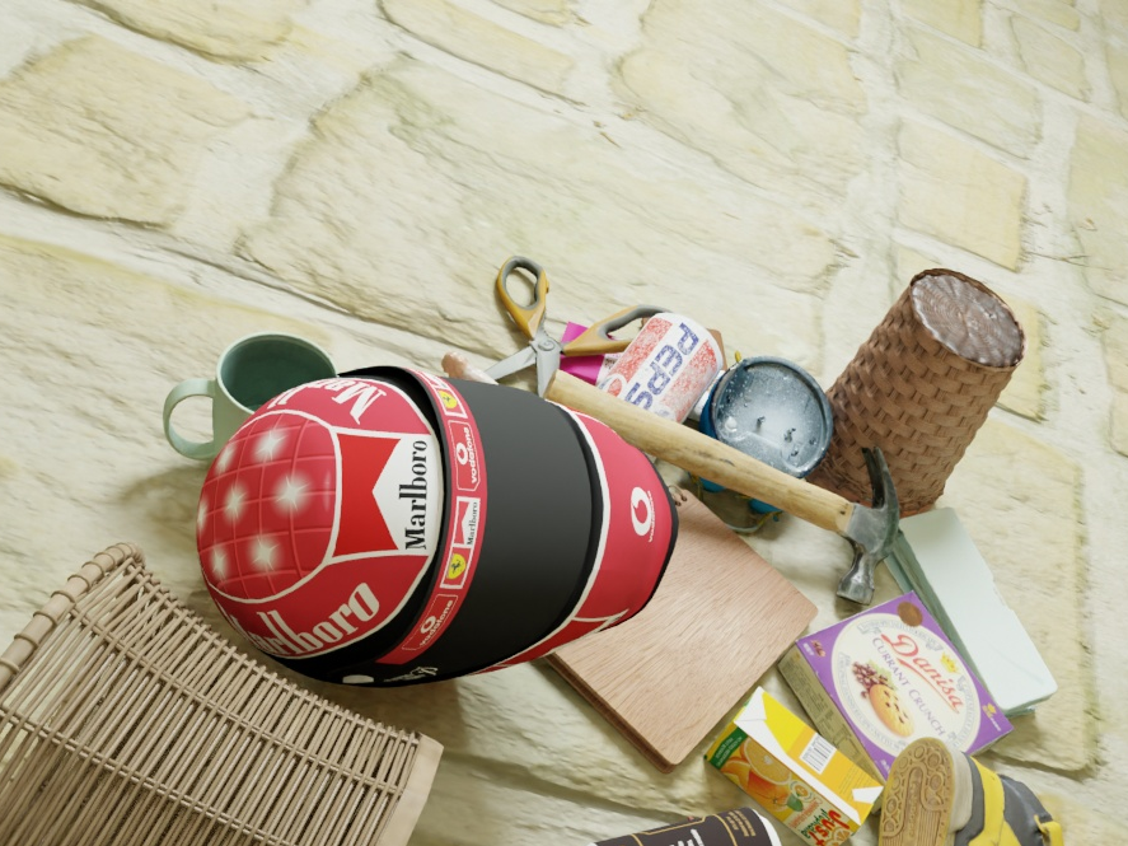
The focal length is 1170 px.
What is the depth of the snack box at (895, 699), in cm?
95.0
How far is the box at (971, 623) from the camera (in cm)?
103.8
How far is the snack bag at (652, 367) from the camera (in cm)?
108.1
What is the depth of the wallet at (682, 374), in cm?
112.4
